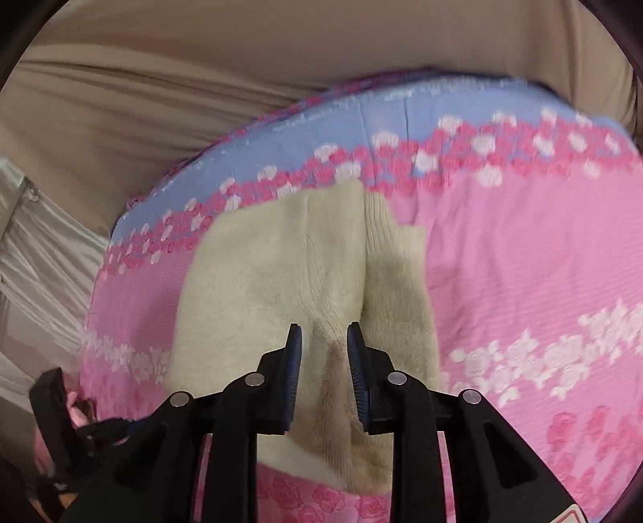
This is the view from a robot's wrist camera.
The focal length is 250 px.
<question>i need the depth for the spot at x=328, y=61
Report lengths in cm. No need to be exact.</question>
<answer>About 34 cm.</answer>
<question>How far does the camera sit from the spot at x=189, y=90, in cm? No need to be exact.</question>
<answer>About 37 cm.</answer>
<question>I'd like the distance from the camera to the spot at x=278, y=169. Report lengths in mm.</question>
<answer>About 372 mm.</answer>
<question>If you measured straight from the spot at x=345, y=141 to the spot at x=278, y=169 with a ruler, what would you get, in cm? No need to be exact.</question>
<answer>About 11 cm.</answer>
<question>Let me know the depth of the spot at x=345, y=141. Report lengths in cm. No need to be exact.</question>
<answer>About 35 cm.</answer>
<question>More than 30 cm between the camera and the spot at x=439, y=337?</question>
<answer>No.</answer>
